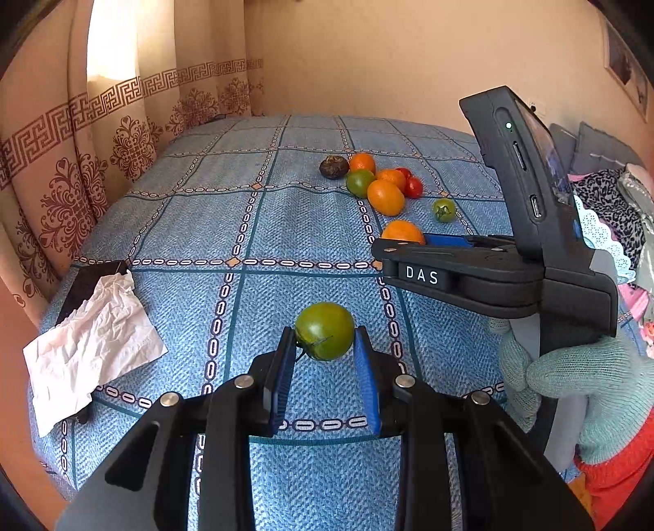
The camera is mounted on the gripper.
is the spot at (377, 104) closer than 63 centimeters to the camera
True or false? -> False.
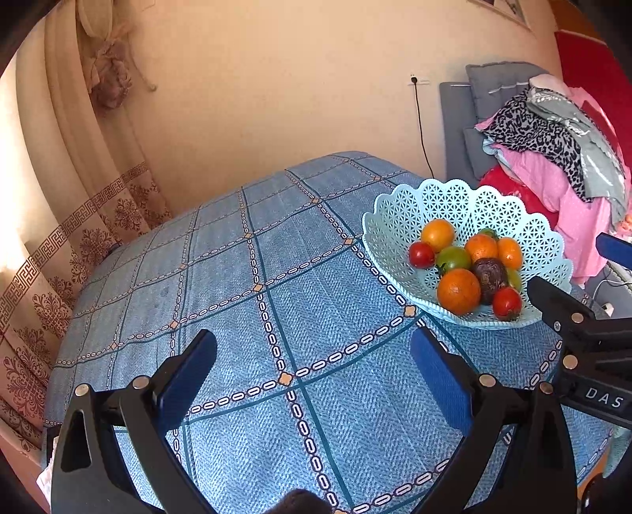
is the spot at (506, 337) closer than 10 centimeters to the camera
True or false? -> False.
